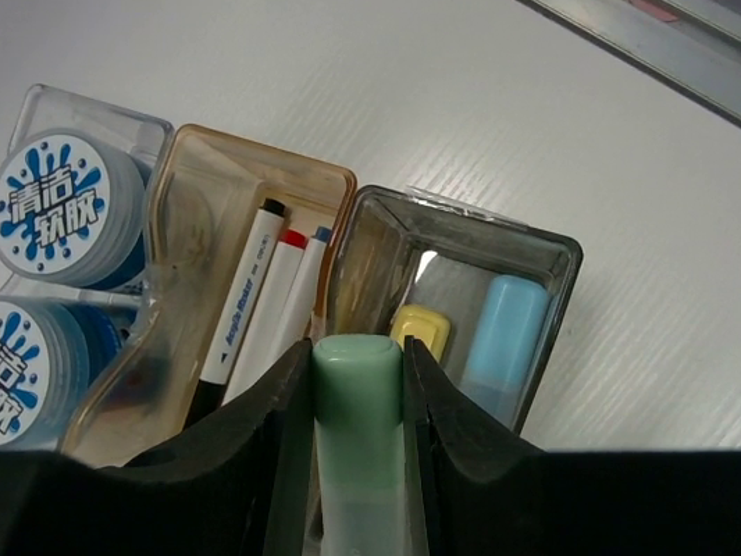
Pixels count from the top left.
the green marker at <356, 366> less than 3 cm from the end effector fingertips Yep
